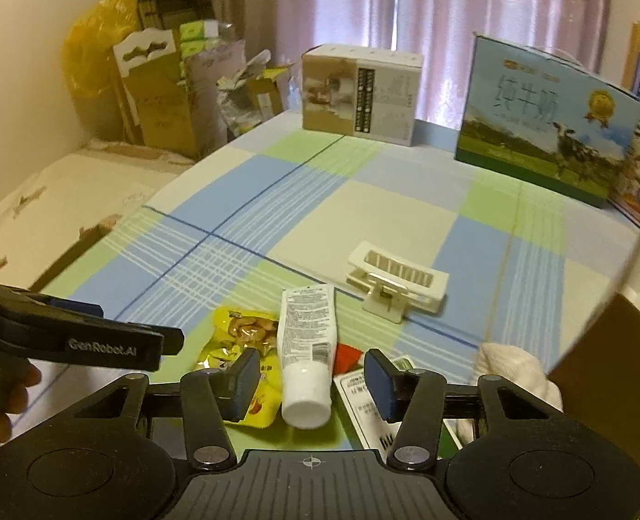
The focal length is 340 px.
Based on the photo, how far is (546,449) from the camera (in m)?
0.049

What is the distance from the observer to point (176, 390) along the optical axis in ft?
0.266

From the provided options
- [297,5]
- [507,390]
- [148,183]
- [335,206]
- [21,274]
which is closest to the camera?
[507,390]

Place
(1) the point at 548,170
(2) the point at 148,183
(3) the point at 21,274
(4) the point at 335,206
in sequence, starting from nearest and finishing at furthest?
(4) the point at 335,206 < (1) the point at 548,170 < (3) the point at 21,274 < (2) the point at 148,183

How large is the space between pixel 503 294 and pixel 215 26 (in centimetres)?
139.6

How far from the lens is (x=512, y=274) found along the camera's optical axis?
0.307 m

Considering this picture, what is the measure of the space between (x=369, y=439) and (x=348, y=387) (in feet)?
0.115

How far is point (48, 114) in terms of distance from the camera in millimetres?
1040

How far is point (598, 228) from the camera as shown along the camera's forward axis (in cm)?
37.2

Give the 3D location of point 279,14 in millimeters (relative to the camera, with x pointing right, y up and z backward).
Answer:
(-180, 1154, -1300)

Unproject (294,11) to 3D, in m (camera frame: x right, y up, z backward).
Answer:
(-0.107, 1.143, -1.265)

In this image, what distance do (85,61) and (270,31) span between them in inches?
34.07

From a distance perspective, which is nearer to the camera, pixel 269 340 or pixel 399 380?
pixel 399 380

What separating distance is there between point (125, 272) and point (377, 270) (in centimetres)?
24.0

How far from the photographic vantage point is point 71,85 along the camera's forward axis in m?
1.038

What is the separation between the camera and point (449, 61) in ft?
3.774

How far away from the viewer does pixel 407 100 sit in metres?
0.453

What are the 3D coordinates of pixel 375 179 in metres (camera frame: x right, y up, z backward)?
(0.071, 0.102, -0.425)

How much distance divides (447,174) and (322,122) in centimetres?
21.3

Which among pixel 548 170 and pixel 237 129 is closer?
pixel 548 170

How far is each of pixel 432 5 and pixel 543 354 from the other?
1.362 meters

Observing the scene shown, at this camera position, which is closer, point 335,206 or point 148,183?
point 335,206

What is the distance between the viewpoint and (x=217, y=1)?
4.553ft
